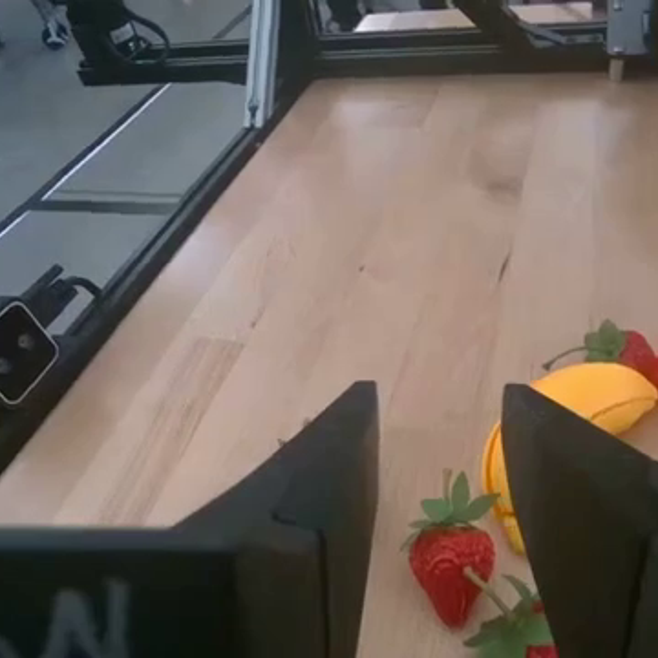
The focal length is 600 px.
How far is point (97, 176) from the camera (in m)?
2.385
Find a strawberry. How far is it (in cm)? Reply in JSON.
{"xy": [450, 545], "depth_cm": 21.8}
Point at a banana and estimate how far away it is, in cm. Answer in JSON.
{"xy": [605, 392], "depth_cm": 25.7}
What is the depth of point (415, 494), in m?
0.265
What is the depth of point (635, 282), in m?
0.344
